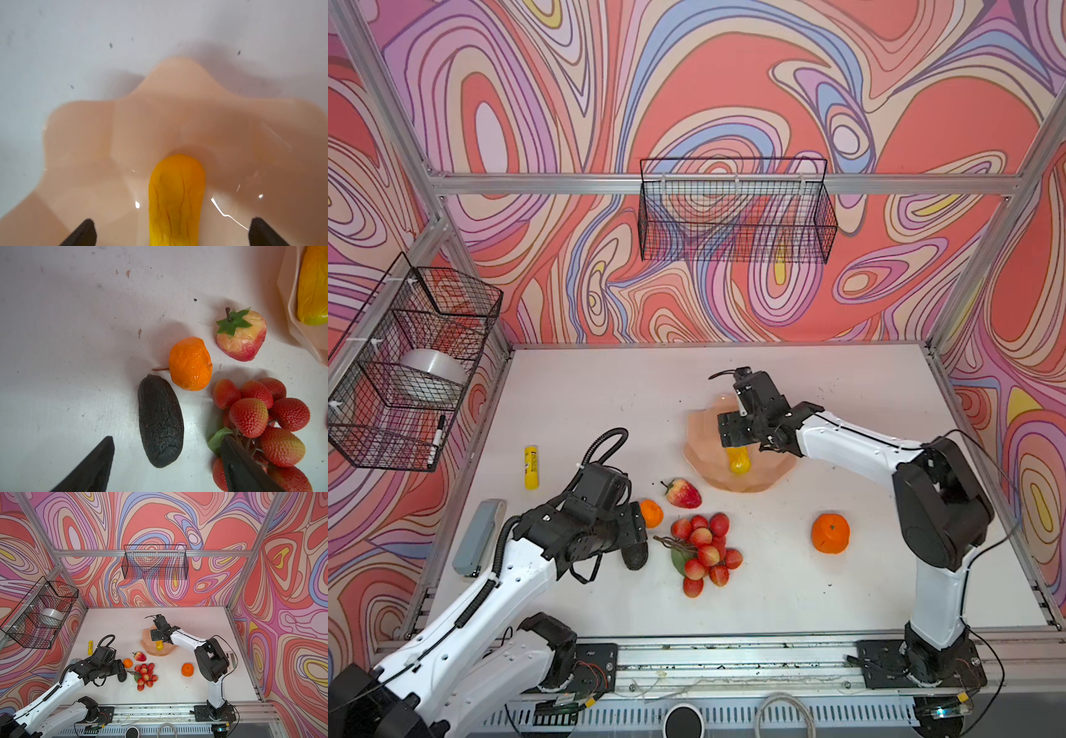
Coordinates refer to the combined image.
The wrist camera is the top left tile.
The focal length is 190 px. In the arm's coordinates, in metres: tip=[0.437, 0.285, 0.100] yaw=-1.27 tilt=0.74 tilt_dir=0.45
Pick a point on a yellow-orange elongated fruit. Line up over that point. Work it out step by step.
Yellow-orange elongated fruit: at (177, 216)
Spot straight below the gripper: (175, 214)
Gap right in the image ≈ 0.001 m
Gap up in the image ≈ -0.003 m
Image right, in the arm's axes = (cos(yaw), sin(yaw)) = (cos(-1.27), sin(-1.27)) = (0.296, -0.955)
Image up, in the arm's axes = (-sin(yaw), cos(yaw)) = (0.955, 0.296)
Move = gap right * image right + gap up * image up = 0.001 * (0.296, -0.955) + (-0.003) * (0.955, 0.296) = (-0.003, -0.002) m
New position = tip + move = (0.437, 0.285) + (-0.003, -0.002) = (0.434, 0.283) m
Distance to move = sqrt((-0.003)^2 + (-0.002)^2) = 0.004 m
Lined up before the move (within 0.02 m)? 0.004 < 0.02, so yes
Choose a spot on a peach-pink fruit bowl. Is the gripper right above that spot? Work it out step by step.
Peach-pink fruit bowl: at (274, 141)
Spot straight below the gripper: (175, 214)
Gap right in the image ≈ 0.073 m
Gap up in the image ≈ 0.046 m
Image right, in the arm's axes = (cos(yaw), sin(yaw)) = (cos(-1.27), sin(-1.27)) = (0.296, -0.955)
Image up, in the arm's axes = (-sin(yaw), cos(yaw)) = (0.955, 0.296)
Move = gap right * image right + gap up * image up = 0.073 * (0.296, -0.955) + 0.046 * (0.955, 0.296) = (0.066, -0.056) m
New position = tip + move = (0.437, 0.285) + (0.066, -0.056) = (0.503, 0.229) m
Distance to move = sqrt(0.066^2 + (-0.056)^2) = 0.087 m
Lined up (within 0.02 m)? 0.087 >= 0.02, so no
